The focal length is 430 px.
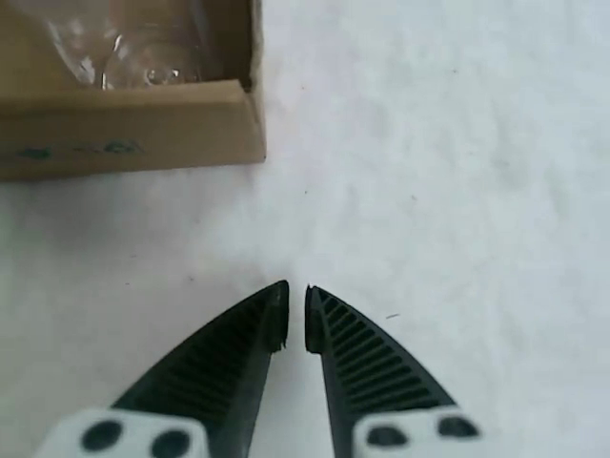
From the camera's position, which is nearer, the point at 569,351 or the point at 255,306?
the point at 255,306

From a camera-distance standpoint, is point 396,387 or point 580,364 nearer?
point 396,387

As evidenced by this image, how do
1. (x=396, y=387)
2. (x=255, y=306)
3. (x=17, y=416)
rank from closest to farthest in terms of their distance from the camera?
(x=396, y=387) → (x=255, y=306) → (x=17, y=416)

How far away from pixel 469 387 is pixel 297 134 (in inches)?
5.37

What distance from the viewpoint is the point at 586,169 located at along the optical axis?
0.667 feet

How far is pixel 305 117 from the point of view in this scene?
0.663 ft

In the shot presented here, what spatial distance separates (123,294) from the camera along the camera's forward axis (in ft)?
0.606

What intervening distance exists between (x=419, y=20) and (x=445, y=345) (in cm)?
15.5

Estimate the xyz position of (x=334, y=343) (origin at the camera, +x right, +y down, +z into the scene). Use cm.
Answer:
(0.5, 2.9, 10.7)

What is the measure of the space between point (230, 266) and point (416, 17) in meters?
0.150

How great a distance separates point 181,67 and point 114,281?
9.5cm

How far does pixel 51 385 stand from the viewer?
178mm

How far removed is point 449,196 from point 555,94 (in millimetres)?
73

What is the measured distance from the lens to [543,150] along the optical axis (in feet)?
0.670

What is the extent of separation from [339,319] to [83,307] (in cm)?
12.4

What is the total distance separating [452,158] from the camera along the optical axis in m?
0.203

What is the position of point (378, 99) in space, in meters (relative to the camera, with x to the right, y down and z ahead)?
(0.031, -0.062, 0.205)

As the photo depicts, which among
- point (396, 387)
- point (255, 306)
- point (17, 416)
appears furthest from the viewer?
point (17, 416)

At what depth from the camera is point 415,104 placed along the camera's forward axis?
206 millimetres

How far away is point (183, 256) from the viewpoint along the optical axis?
0.618ft

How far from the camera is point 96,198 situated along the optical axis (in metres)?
0.189

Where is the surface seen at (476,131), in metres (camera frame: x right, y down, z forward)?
(0.077, -0.047, 0.205)

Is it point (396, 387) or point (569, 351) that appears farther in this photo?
point (569, 351)
